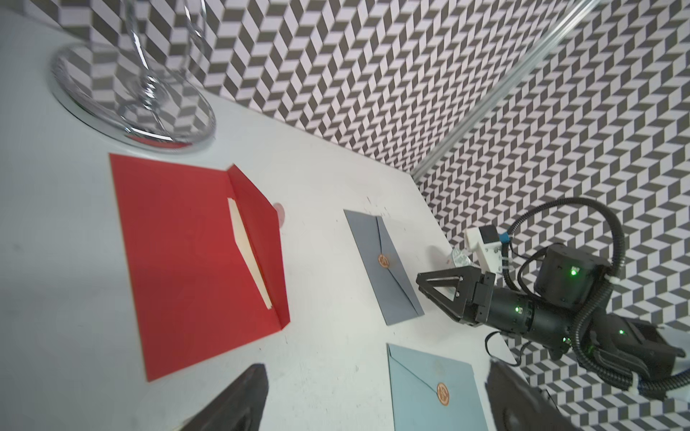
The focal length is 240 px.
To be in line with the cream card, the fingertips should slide 5.9 inches to the left.
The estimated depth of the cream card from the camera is 12.0 inches.
